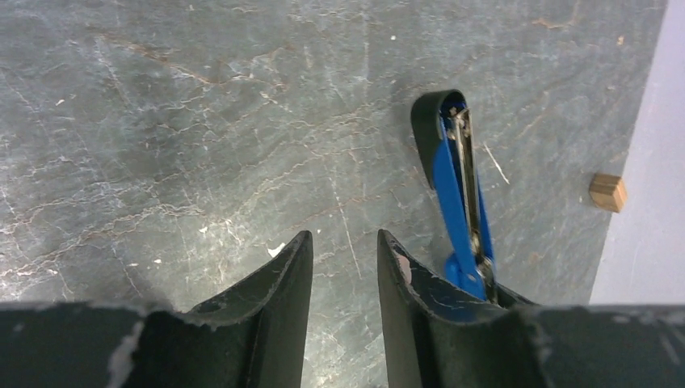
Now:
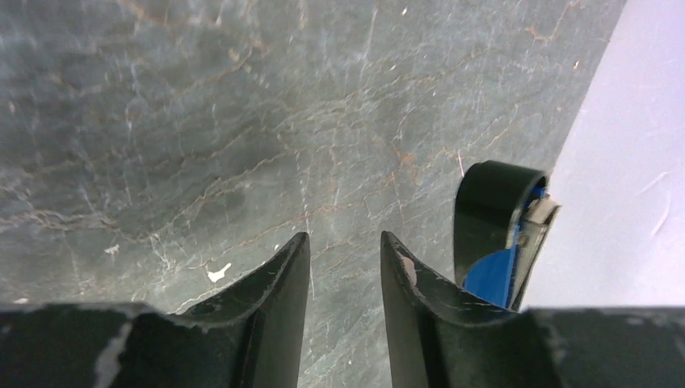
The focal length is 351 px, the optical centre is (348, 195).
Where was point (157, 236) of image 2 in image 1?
[230, 221]
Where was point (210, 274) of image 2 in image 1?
[269, 251]
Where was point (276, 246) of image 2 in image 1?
[318, 231]
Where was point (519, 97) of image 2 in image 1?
[547, 84]
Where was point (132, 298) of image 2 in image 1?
[219, 265]
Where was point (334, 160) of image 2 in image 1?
[356, 160]
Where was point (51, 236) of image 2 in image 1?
[169, 220]
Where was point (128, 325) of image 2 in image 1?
on the gripper
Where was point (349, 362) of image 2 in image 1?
hidden
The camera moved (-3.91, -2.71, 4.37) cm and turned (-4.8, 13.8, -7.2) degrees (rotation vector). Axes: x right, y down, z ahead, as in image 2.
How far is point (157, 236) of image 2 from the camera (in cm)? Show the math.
In image 1: (230, 221)
Lens distortion: small
Corrected for the turn = (230, 221) rotated by (4.8, -13.8, 7.2) degrees = (125, 170)
Shift in y = 170 − 236 = -66 px
Pixels from centre = 170 − 195 = -25 px
Depth = (focal length × move down − pixels from centre × move ahead) ÷ shift = (351 × (-2.71) − (-25) × 4.37) ÷ (-66) = (-951.21 − (-109.25)) ÷ (-66) = -841.96 ÷ (-66) = 12.8 cm
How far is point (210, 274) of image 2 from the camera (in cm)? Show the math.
In image 1: (269, 251)
Lens distortion: small
Corrected for the turn = (269, 251) rotated by (4.8, -13.8, 7.2) degrees = (169, 208)
Shift in y = 208 − 274 = -66 px
Pixels from centre = 208 − 195 = 13 px
Depth = (focal length × move down − pixels from centre × move ahead) ÷ shift = (351 × (-2.71) − 13 × 4.37) ÷ (-66) = (-951.21 − 56.81) ÷ (-66) = -1008.02 ÷ (-66) = 15.3 cm
